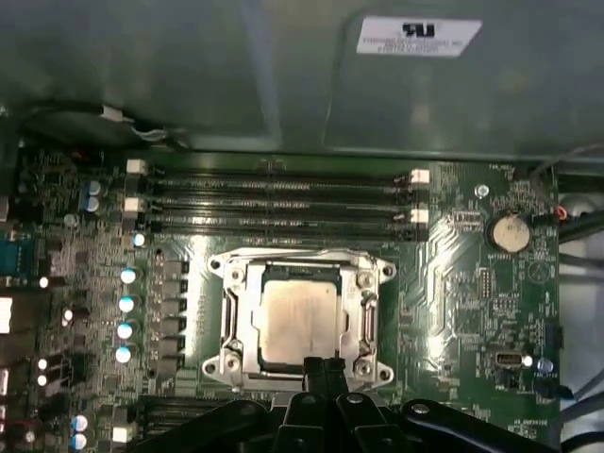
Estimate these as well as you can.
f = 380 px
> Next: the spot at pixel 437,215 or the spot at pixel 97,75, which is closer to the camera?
spot at pixel 97,75
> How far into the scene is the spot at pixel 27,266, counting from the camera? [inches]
8.0
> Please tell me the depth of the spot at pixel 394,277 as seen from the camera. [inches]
8.1
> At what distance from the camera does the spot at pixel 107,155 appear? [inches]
8.3
